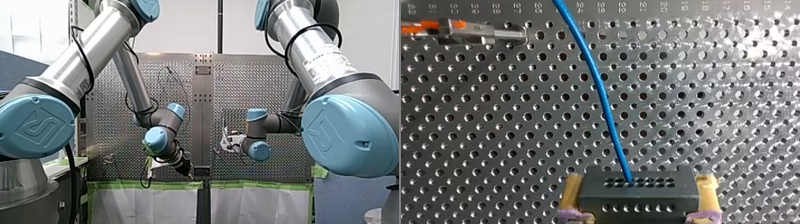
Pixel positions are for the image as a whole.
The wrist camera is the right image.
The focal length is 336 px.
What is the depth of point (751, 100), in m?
0.351
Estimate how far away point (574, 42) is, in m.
0.331
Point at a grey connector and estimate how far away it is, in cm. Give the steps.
Position in the image: (638, 191)
Endpoints: (578, 194), (699, 194)
Size in pixels = 699 - 578 = 121 px
Actual size ≈ 4.1 cm
Depth = focal length · actual size / size in pixels = 336 · 4.1 / 121 = 11.4 cm
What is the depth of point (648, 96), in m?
0.347
